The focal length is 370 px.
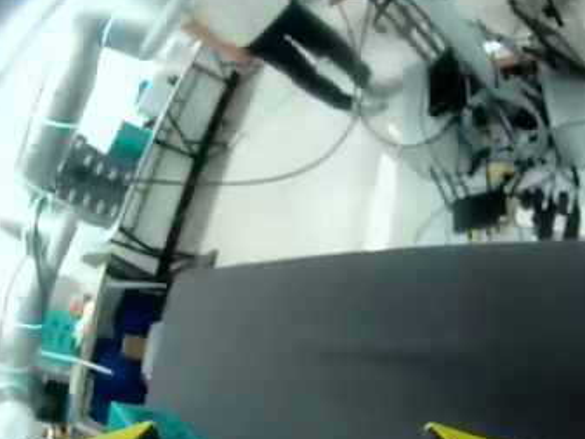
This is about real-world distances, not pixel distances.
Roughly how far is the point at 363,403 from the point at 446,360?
12.9cm

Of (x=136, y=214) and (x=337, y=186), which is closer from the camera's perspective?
(x=337, y=186)

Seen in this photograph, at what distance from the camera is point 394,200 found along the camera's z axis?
1548 millimetres

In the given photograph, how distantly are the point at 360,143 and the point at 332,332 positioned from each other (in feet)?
5.263

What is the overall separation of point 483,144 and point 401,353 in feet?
3.162

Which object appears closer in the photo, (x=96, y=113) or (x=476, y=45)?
(x=476, y=45)

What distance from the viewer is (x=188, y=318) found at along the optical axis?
922 mm

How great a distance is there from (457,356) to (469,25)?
0.925 meters

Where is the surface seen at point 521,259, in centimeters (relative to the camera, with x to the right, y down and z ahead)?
(25.7, 3.3, 35.3)

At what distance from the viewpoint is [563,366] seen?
10.47 inches

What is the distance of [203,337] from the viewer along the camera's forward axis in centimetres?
81.7

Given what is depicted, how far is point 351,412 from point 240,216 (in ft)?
7.600

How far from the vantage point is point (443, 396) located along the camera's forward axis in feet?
1.147

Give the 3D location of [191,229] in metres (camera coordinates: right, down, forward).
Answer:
(-0.916, 0.077, 3.267)

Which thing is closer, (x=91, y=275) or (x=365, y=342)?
(x=365, y=342)

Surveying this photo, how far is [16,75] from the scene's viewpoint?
2.557 metres

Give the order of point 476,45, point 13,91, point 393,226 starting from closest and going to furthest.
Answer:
point 476,45 < point 393,226 < point 13,91

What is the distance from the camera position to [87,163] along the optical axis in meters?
2.572

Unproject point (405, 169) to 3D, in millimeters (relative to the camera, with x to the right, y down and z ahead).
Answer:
(500, -238, 1586)

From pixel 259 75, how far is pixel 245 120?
0.669m

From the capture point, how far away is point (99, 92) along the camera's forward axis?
2915 millimetres

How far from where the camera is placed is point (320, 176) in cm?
212.8

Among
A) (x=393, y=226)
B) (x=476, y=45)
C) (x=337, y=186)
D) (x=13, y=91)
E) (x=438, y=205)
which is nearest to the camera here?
(x=476, y=45)
